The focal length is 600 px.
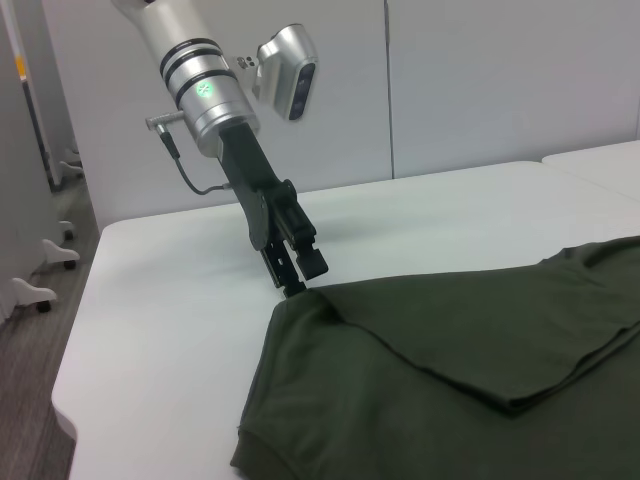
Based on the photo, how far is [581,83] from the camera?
34.14 inches

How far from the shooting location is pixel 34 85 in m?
3.630

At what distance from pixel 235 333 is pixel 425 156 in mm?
468

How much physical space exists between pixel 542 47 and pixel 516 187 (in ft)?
0.723

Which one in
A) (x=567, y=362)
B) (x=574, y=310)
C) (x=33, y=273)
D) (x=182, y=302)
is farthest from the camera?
(x=33, y=273)

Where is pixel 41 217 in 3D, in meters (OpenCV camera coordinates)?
(-1.325, -0.111, 2.847)

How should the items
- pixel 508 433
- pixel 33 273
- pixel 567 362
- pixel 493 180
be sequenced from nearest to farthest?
pixel 508 433 < pixel 567 362 < pixel 493 180 < pixel 33 273

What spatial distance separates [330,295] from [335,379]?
9.7 centimetres

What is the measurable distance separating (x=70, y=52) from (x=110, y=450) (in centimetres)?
51.2

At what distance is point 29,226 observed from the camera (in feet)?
8.756

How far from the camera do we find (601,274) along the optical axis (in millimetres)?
497

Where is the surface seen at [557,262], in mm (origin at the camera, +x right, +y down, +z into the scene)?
(194, 18, 512)

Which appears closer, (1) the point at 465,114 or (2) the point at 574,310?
(2) the point at 574,310

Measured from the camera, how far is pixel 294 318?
1.514ft

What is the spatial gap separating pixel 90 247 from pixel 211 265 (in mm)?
2721

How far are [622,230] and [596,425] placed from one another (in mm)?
323

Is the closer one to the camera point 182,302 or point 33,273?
point 182,302

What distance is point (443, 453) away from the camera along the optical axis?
322 millimetres

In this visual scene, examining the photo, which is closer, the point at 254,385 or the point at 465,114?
the point at 254,385

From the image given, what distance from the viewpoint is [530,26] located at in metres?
0.820

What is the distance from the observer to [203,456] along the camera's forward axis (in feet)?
1.144

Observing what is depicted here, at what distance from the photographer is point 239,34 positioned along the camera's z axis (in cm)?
74.5

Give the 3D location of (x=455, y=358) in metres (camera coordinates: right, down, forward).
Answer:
(0.085, 0.077, 0.400)
